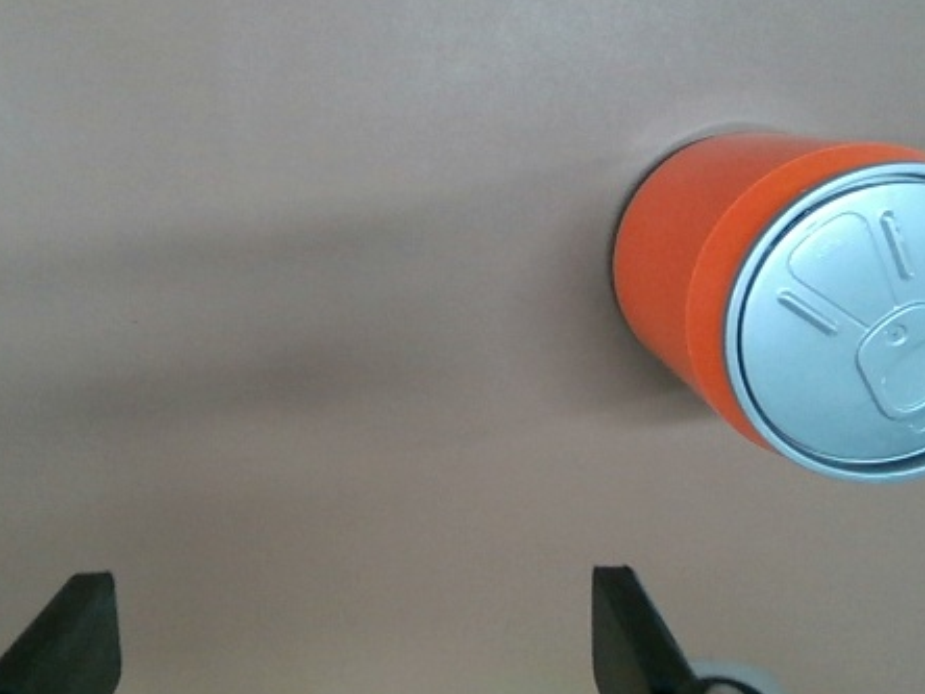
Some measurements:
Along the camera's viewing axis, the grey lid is 397 millimeters out.
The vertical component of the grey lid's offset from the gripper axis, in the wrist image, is 19 millimeters up.
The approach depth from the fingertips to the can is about 234 millimeters.
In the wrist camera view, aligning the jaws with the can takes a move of 231 millimeters to the right and 29 millimeters up.
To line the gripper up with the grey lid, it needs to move 253 millimeters to the right.
